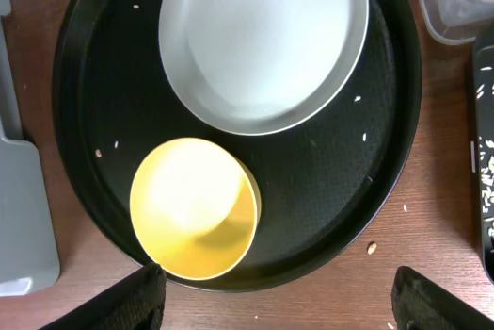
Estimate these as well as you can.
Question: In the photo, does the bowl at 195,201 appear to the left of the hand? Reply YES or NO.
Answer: YES.

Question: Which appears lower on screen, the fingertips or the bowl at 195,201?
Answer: In the 2D image, the fingertips appear lower than the bowl at 195,201.

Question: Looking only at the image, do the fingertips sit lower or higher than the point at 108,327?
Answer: In the image, the fingertips appear higher than the point at 108,327.

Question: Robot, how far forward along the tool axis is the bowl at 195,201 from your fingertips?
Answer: To be level with the bowl at 195,201, the gripper must still advance 0.188 meters.

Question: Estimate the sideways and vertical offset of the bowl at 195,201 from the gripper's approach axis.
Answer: To center the bowl at 195,201 on the tool axis, the gripper moves 0.081 meters left and 0.082 meters down.

